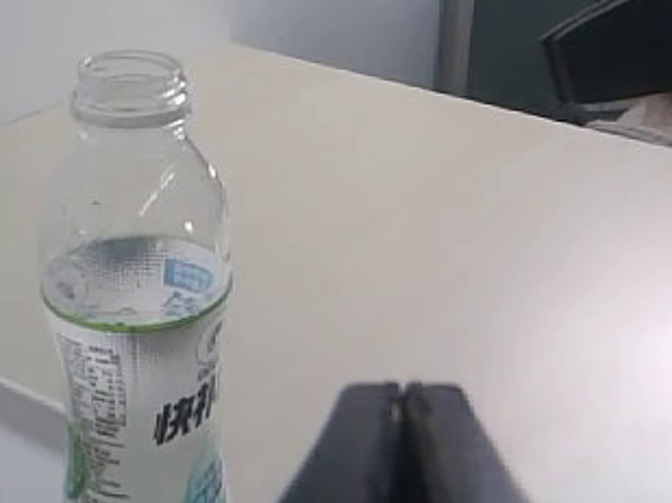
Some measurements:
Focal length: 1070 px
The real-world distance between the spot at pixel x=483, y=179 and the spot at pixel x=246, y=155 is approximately 20.0 cm.
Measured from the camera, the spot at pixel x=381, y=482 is 9.5 cm away.
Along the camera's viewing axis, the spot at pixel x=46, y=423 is 56.3 cm out.
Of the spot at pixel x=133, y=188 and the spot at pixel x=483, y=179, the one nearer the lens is the spot at pixel x=133, y=188.
